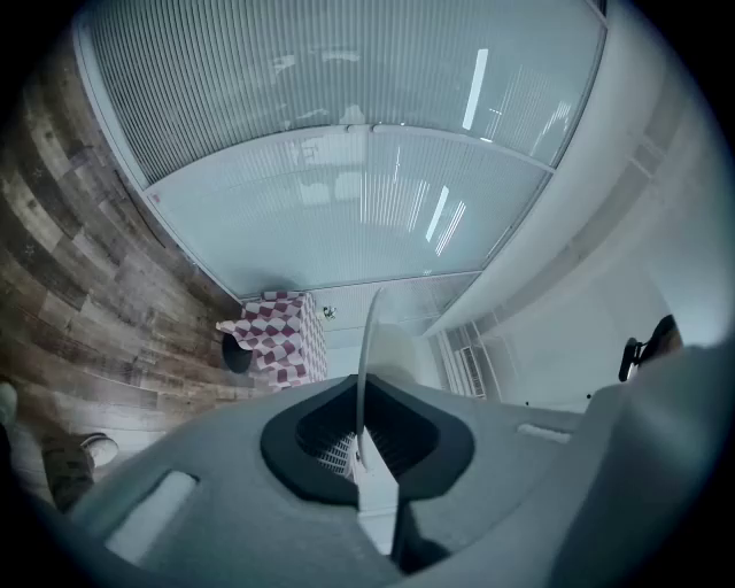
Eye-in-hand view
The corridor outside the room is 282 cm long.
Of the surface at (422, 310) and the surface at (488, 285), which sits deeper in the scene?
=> the surface at (422, 310)
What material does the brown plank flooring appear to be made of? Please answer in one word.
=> Wood
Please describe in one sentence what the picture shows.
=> A wide-angle view from a gripper-mounted camera shows a room with large ribbed glass panels, a cloth-covered table, and a thin pale curved object rising from a dark opening in the foreground.
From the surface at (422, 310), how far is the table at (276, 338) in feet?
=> around 6.0 feet
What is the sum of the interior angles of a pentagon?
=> 540 degrees
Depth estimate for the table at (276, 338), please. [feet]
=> around 3.0 feet
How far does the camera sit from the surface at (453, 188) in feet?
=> around 2.6 feet
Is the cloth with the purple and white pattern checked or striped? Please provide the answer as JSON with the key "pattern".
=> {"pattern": "checked"}
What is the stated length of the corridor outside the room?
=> 282 cm
